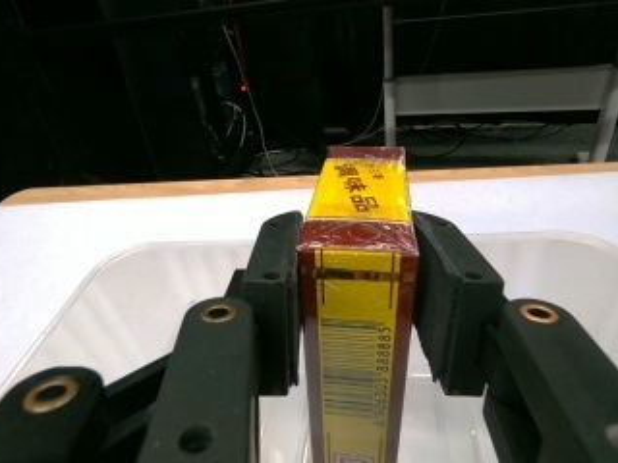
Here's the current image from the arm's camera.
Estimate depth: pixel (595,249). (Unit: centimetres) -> 16.6 centimetres
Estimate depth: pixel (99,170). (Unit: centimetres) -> 146.9 centimetres
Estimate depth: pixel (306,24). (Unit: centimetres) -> 150.8 centimetres
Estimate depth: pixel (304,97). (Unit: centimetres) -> 168.0 centimetres
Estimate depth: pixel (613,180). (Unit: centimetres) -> 35.4 centimetres
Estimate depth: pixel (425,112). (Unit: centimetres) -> 164.8 centimetres
